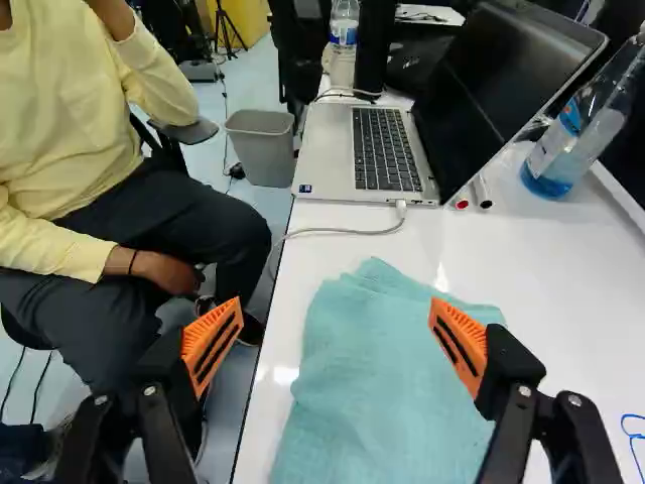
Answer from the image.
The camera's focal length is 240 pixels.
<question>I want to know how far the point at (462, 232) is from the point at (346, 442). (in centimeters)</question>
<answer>28.7 cm</answer>
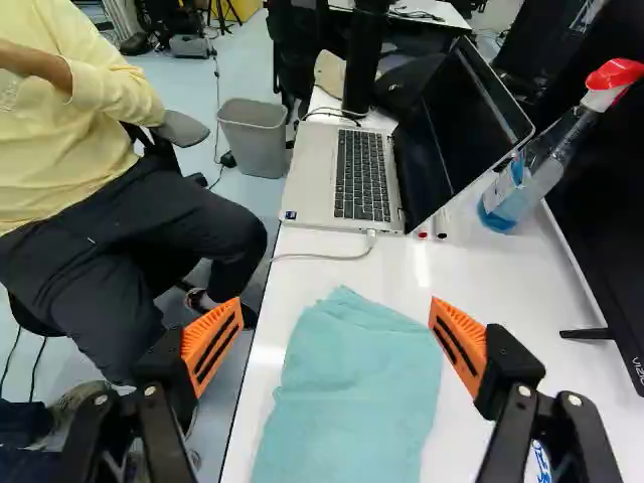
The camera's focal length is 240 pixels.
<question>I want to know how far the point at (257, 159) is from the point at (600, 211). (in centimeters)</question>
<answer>148.1 cm</answer>
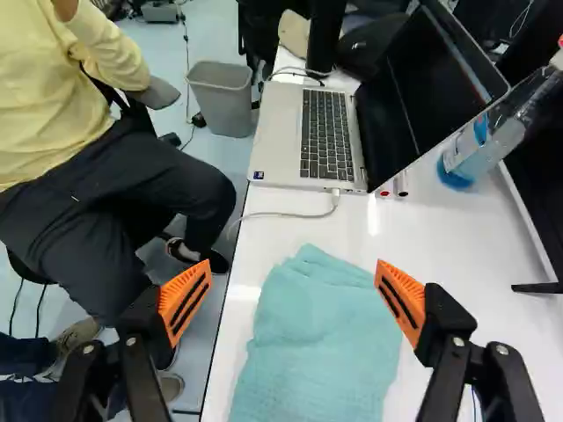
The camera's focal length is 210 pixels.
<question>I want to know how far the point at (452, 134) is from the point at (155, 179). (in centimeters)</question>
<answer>62.9 cm</answer>
